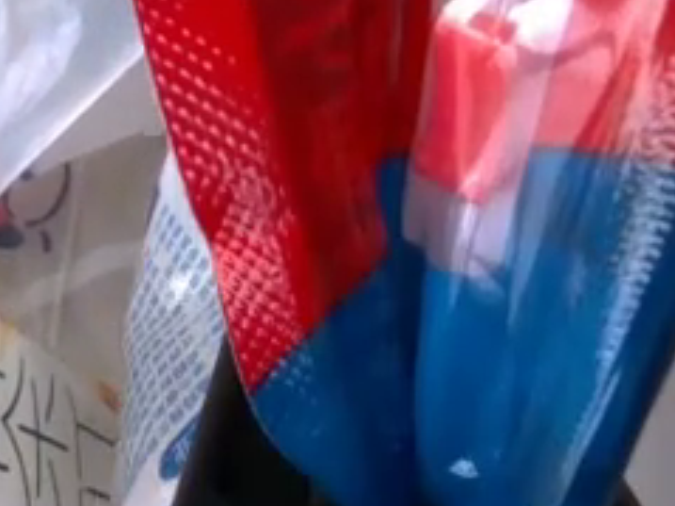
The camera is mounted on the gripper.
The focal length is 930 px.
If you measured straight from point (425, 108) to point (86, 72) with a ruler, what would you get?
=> approximately 15.7 centimetres
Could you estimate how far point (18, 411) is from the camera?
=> approximately 13.6 centimetres
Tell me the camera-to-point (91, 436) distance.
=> approximately 16.1 centimetres
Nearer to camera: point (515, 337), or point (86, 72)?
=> point (515, 337)
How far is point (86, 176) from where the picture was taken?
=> approximately 25.1 centimetres
